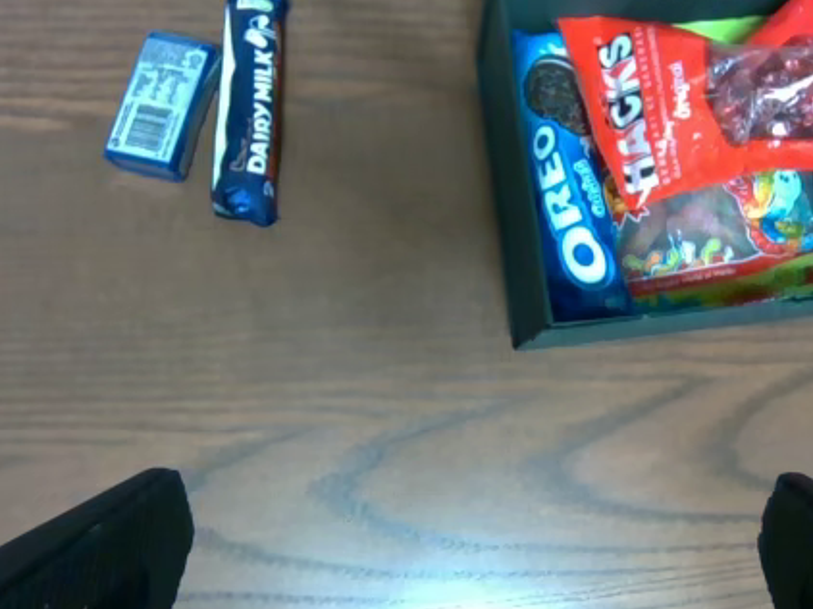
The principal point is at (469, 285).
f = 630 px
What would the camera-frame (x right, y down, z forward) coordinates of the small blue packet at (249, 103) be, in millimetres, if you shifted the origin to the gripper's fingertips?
(-119, -132, 243)

